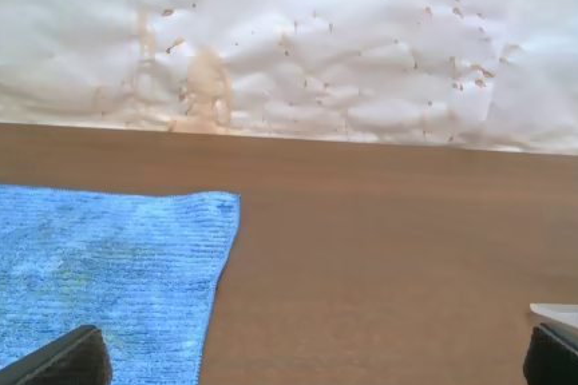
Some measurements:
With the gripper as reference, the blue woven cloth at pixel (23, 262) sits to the left.
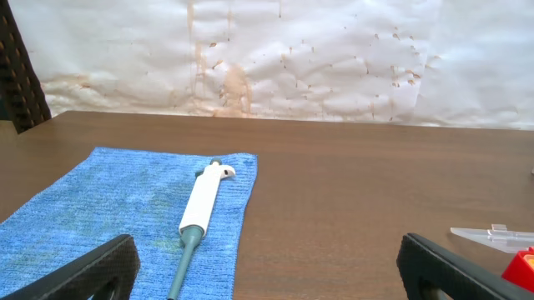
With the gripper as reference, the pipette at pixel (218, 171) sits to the left.
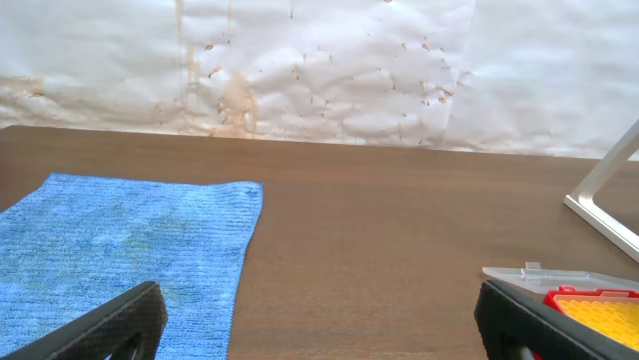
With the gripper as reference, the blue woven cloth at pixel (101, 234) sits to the left.
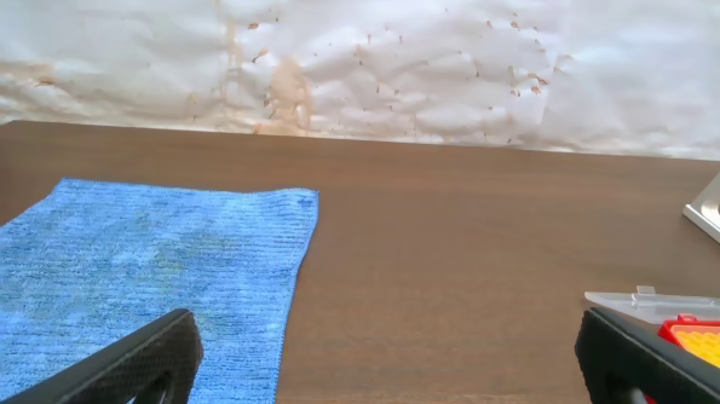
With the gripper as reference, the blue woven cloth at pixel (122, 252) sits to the left.
